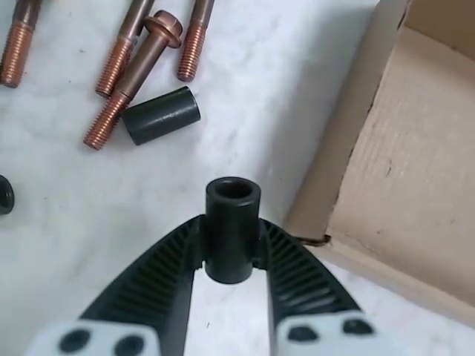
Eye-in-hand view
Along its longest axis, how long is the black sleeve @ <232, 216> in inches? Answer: 1.6 inches
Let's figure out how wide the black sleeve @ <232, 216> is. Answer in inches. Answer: 1.0 inches
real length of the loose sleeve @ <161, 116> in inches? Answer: 1.4 inches
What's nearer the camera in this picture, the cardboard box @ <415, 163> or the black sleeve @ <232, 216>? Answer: The black sleeve
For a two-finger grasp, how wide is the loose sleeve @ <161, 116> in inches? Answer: 0.7 inches
